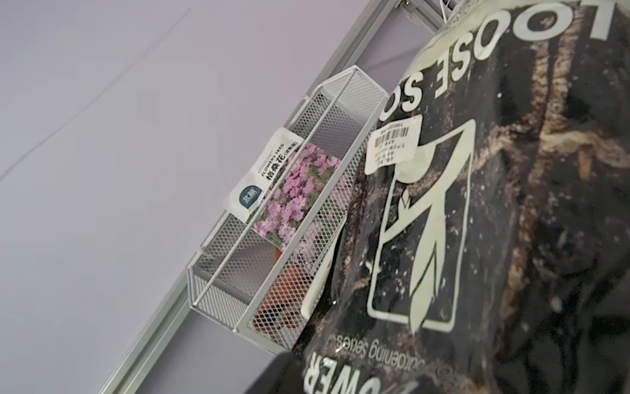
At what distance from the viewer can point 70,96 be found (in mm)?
552

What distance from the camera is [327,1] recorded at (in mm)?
607

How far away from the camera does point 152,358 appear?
55.9cm

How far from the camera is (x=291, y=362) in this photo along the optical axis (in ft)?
0.33

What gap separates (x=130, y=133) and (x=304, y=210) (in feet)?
0.75

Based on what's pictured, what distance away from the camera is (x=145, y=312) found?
57.3 centimetres

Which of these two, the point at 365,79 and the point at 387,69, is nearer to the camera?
the point at 365,79

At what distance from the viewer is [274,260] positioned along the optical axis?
520 millimetres

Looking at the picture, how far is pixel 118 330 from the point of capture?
1.867ft

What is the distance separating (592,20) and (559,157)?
4.3 cm

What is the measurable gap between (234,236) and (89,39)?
0.877 feet

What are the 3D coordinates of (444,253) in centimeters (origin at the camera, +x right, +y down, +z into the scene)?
(3.7, 1.5, 11.9)

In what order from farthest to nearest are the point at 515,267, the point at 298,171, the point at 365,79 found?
the point at 298,171
the point at 365,79
the point at 515,267

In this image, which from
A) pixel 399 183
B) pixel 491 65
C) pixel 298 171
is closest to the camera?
pixel 491 65

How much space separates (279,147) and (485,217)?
1.504 ft

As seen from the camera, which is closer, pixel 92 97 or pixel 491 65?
pixel 491 65

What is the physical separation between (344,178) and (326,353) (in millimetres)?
302

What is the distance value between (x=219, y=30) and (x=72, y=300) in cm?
32.9

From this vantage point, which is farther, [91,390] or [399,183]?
[91,390]

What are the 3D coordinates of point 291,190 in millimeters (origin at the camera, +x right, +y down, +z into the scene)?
(-21, -10, 511)

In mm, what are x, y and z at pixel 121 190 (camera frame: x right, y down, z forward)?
(-211, -13, 565)

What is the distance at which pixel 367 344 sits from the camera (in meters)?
0.14

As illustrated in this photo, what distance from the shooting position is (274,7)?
0.59 meters
